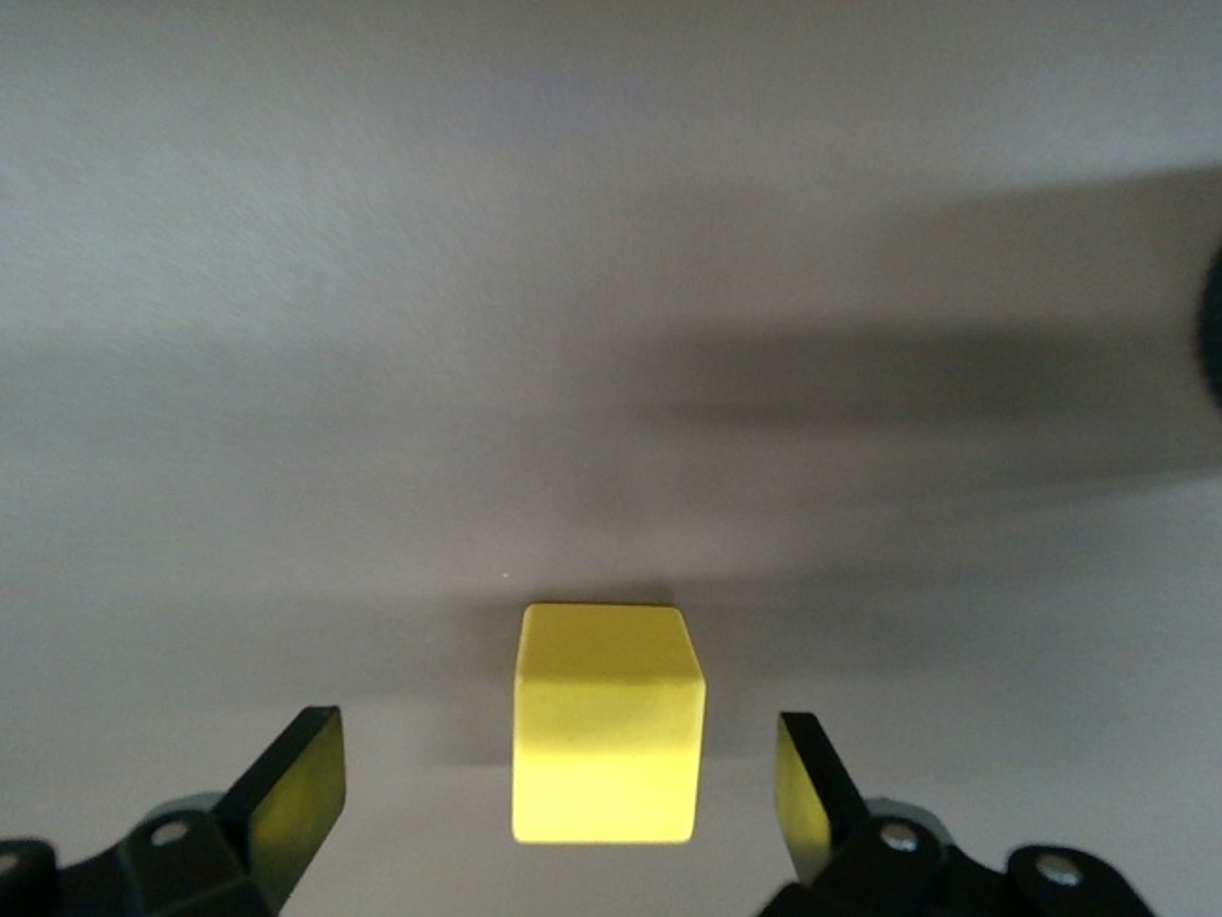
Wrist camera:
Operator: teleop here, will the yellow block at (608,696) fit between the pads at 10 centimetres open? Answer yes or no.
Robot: Yes.
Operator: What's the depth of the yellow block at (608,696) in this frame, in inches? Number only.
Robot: 7.6
